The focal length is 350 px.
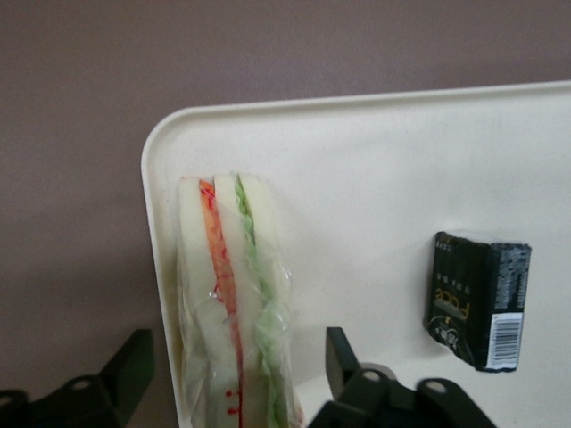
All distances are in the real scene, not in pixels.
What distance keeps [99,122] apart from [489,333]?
0.254m

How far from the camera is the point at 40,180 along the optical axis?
0.670 feet

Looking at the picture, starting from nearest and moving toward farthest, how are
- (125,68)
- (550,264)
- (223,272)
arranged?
(223,272) → (125,68) → (550,264)

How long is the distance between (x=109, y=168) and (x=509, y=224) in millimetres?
268

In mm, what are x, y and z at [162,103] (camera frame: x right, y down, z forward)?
(-75, -69, 208)

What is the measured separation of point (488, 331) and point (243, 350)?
0.134 m

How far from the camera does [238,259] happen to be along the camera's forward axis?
0.174 meters

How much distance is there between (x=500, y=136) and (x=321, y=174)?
0.126m

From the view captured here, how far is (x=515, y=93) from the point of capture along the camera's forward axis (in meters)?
0.229

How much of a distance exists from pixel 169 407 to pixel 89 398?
0.495 ft

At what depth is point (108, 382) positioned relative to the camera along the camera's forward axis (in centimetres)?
10.9

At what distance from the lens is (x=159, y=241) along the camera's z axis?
0.696 ft

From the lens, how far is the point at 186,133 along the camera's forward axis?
0.208 metres

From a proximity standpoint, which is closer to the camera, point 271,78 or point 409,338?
point 271,78

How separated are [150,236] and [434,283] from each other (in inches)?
7.35

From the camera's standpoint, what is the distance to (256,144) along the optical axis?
214 millimetres

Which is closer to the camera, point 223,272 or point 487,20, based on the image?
point 223,272

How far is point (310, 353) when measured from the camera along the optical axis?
233 mm

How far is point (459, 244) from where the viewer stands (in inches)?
8.23

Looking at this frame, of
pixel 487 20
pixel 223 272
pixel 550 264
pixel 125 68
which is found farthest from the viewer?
pixel 550 264

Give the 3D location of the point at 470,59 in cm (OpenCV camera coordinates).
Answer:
(12.0, -10.5, 22.6)

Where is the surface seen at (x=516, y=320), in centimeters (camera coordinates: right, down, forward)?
(12.8, 5.7, 19.2)
